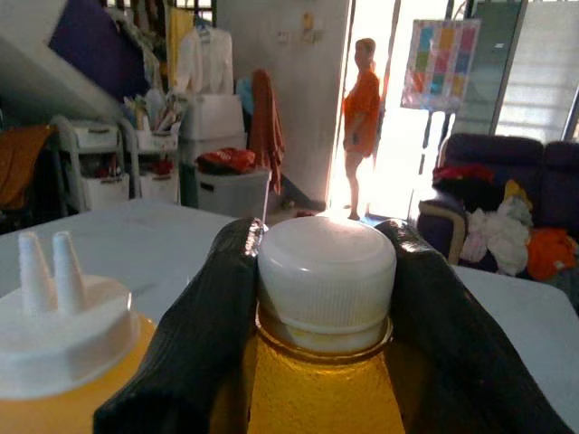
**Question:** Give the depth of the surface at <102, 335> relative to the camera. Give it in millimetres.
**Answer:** about 98 mm

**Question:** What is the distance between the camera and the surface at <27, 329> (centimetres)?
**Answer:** about 9.5 cm

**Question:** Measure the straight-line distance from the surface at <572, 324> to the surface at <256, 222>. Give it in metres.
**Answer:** about 0.483 m

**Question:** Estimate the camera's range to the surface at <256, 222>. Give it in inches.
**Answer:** about 3.5 in

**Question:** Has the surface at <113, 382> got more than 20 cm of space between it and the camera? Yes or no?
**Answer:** no

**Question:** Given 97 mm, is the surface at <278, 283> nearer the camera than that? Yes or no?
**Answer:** yes

